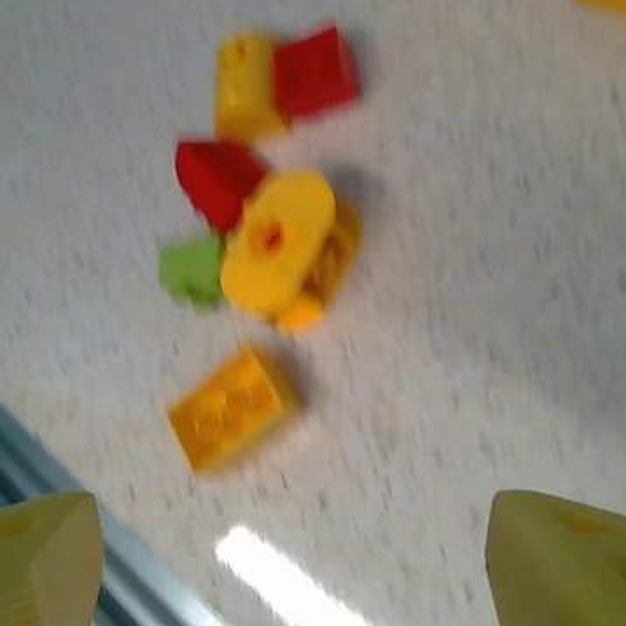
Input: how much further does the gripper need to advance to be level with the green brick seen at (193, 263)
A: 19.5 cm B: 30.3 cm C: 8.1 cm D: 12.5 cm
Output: A
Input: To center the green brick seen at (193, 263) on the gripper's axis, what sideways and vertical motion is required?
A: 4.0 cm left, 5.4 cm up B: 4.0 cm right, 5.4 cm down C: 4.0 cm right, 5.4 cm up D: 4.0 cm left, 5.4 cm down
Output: D
